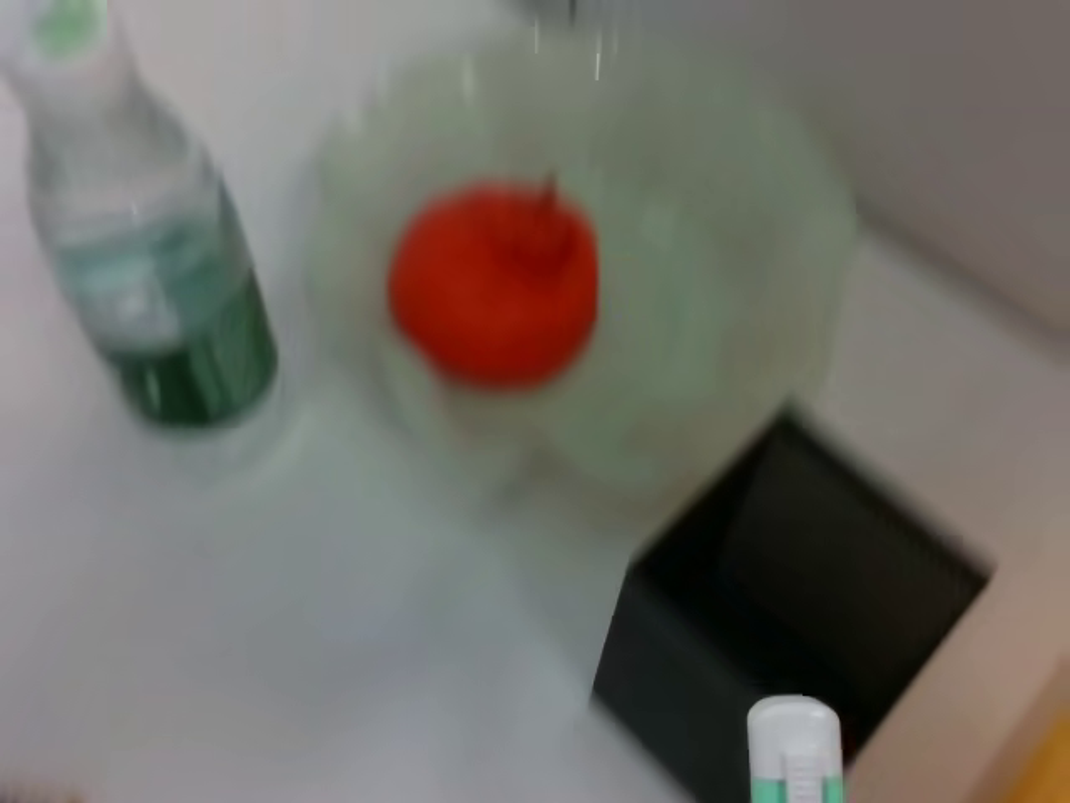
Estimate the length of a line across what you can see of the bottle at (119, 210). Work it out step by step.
True span ≈ 5.6 cm
Edges: (41, 240), (219, 172)
Apparent span = √((219 - 41)² + (240 - 172)²) = 191 px
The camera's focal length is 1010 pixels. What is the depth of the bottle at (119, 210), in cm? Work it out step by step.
Depth = focal length · true span / apparent span = 1010 · 5.6 / 191 = 29.6 cm
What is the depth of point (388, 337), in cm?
39.0
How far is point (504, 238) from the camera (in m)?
0.387
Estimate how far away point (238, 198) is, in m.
0.482
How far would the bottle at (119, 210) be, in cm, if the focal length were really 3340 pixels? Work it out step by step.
Depth = focal length · true span / apparent span = 3340 · 5.6 / 191 = 97.9 cm
